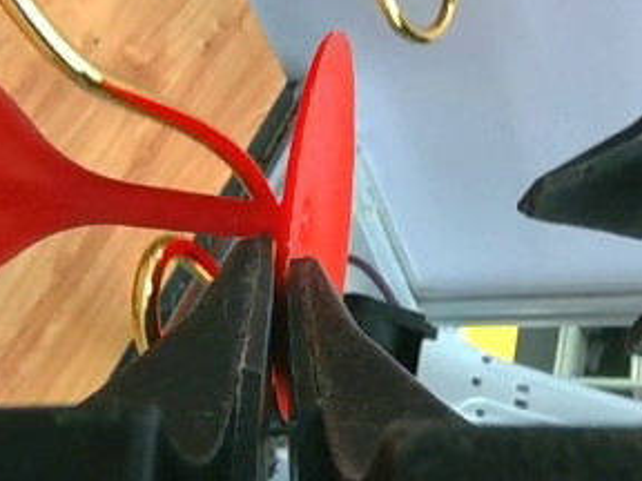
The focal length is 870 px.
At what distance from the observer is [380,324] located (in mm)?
535

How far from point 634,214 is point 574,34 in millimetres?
456

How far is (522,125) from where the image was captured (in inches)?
30.72

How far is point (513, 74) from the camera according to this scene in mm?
743

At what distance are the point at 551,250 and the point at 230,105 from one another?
1.297ft

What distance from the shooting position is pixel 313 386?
88mm

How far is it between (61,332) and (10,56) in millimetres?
156

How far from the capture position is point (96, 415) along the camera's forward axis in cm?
3.5

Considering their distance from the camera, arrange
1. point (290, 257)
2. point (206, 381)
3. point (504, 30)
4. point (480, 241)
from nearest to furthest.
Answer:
point (206, 381) → point (290, 257) → point (504, 30) → point (480, 241)

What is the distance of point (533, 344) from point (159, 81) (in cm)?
55.7

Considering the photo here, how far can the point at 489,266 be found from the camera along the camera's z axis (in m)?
0.926

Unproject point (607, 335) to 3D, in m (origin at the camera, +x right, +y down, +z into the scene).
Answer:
(0.292, 0.095, 0.917)

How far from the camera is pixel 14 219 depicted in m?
0.169

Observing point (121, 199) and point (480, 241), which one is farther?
point (480, 241)

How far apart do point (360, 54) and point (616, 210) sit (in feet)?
1.692

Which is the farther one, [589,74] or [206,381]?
[589,74]

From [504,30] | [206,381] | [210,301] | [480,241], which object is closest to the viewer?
[206,381]

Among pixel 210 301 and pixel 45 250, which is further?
pixel 45 250

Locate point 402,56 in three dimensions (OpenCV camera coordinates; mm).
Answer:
(71, -162, 757)

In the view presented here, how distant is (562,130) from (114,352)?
0.450 metres

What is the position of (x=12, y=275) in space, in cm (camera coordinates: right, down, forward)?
(-16.4, 1.8, 45.9)

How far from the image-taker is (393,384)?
0.088m

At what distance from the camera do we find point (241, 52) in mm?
673
